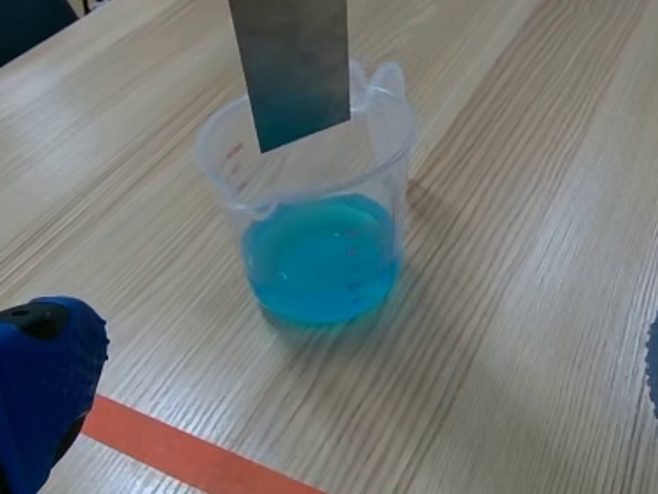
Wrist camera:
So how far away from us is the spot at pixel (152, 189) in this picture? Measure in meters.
The spot at pixel (152, 189) sits about 0.430 meters away.
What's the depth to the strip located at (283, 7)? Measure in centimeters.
That's 23.7 centimeters.
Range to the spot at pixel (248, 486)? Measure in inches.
About 10.4 inches from the camera.
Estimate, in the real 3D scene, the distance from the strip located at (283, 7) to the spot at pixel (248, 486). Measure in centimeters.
Looks like 17.7 centimeters.
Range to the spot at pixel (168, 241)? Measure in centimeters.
About 38.9 centimeters.
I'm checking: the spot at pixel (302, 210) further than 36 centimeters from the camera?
No
